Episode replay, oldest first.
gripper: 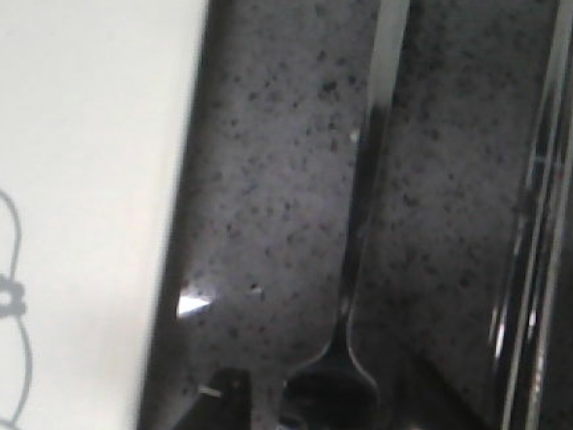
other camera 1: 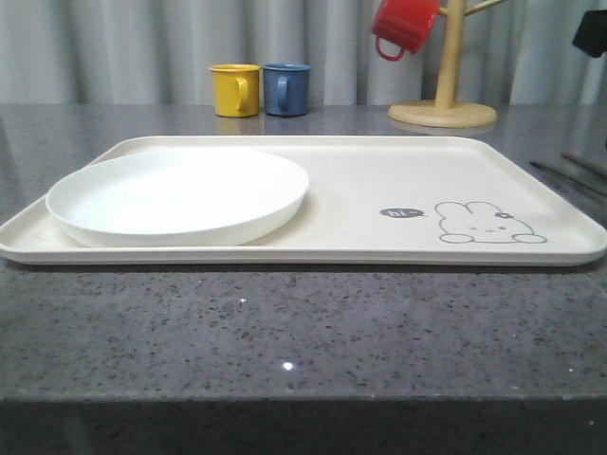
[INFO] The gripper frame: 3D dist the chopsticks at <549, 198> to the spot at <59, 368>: 13cm
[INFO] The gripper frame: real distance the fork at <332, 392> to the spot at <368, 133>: 7cm
